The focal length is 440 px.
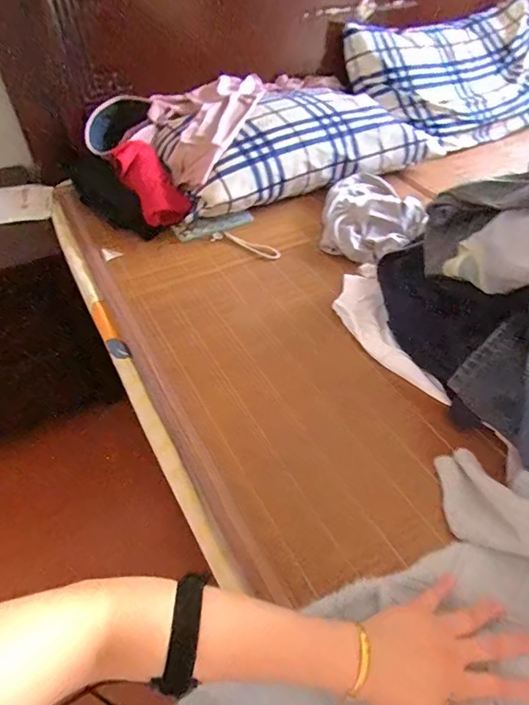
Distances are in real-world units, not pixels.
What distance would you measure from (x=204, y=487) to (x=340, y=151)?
0.737 m

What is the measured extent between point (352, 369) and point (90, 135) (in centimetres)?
74.5

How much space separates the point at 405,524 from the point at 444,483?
0.224 ft

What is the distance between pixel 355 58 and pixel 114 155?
684 mm

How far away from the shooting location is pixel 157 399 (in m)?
0.616

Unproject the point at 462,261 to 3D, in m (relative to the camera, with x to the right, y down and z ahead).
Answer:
(0.285, -0.131, 0.639)

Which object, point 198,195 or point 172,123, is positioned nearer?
point 198,195

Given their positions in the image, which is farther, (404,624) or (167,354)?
(167,354)

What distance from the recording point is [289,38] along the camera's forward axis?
1495mm

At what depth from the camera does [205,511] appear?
0.521 m

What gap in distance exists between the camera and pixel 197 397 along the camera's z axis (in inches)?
24.30

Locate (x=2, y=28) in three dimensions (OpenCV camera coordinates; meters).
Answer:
(-0.511, -0.631, 0.866)

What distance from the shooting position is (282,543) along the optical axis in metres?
0.492

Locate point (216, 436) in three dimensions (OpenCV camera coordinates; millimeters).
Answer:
(-63, 110, 581)

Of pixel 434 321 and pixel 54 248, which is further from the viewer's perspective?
pixel 54 248

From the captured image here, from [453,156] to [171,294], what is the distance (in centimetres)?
78.5

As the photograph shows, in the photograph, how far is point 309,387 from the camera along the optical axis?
628 mm

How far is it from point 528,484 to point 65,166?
1.088 m

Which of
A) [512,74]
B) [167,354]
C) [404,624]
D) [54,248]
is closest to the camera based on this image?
[404,624]

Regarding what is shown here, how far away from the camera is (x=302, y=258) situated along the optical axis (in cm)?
84.3

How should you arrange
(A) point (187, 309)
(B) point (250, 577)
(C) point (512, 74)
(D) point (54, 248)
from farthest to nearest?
(C) point (512, 74) > (D) point (54, 248) > (A) point (187, 309) > (B) point (250, 577)

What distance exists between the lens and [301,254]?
854mm

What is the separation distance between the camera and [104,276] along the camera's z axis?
782 millimetres
